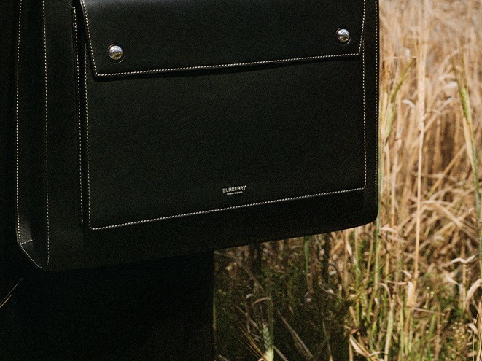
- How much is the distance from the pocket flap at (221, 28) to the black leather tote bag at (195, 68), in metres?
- I'd say 0.05 metres.
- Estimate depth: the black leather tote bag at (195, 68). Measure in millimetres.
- Roughly 1292 millimetres from the viewpoint.
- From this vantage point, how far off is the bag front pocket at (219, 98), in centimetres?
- It's roughly 131 centimetres from the lens.
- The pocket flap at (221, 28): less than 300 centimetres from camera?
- yes
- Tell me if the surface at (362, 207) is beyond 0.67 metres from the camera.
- yes
